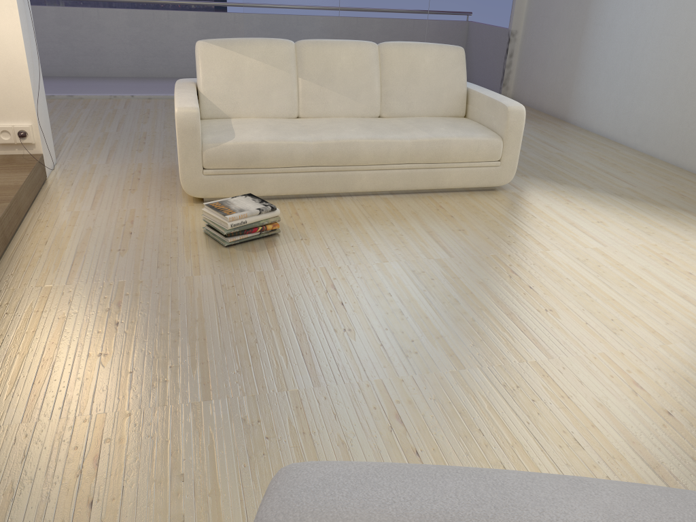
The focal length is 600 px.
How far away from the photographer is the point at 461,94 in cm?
427

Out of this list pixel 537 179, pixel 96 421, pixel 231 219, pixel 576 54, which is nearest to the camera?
pixel 96 421

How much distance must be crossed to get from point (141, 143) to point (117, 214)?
1519mm

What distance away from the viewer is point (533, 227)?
11.4ft

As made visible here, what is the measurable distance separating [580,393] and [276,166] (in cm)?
217

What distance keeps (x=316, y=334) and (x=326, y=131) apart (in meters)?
1.75

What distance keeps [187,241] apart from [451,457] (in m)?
1.83

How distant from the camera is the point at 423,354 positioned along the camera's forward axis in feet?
7.38

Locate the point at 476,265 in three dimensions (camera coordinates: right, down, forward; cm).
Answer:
(63, 2, 297)

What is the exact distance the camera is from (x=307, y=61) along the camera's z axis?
3974 millimetres

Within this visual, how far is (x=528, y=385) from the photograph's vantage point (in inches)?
82.9

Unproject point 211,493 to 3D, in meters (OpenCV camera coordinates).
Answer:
(-0.36, 0.62, 1.61)

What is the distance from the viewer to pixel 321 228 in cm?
330

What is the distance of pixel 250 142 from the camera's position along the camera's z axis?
347cm

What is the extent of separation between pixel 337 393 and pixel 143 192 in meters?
2.22

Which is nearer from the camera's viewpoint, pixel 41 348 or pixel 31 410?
pixel 31 410

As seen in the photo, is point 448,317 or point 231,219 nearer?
point 448,317

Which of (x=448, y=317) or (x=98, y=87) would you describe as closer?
(x=448, y=317)

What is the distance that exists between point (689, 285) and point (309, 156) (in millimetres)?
2123

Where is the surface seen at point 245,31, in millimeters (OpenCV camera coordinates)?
(-1045, -2344, 6159)

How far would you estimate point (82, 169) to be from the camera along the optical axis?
158 inches

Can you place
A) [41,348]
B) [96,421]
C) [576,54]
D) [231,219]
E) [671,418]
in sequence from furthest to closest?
[576,54] > [231,219] > [41,348] > [671,418] > [96,421]

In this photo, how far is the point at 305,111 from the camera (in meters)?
4.03
